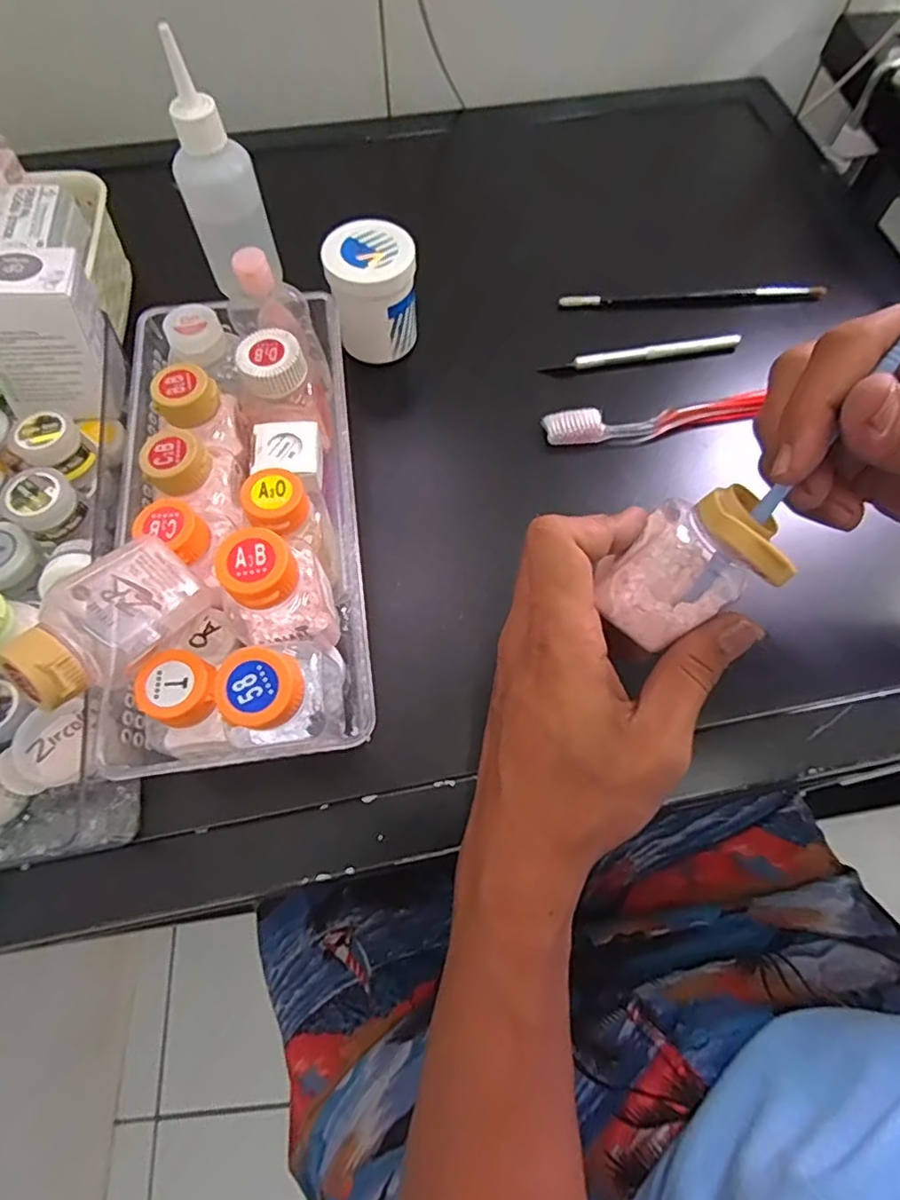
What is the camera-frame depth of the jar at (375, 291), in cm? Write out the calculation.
Edge pixels: (369, 218), (370, 365)
Actual size parallel to the image plane: about 9.6 cm
Size in the image = sqrt((370 - 369)^2 + (365 - 218)^2) = 147 px
Focal length: about 600 px
Distance from the camera = focal length * actual size / size in the image = 600 * 9.6 / 147 = 39.2 cm
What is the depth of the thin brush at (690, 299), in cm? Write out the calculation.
Edge pixels: (556, 306), (827, 292)
Actual size parallel to the image plane: about 19.9 cm
Size in the image = sqrt((827 - 556)^2 + (306 - 292)^2) = 271 px
Distance from the camera = focal length * actual size / size in the image = 600 * 19.9 / 271 = 44.1 cm
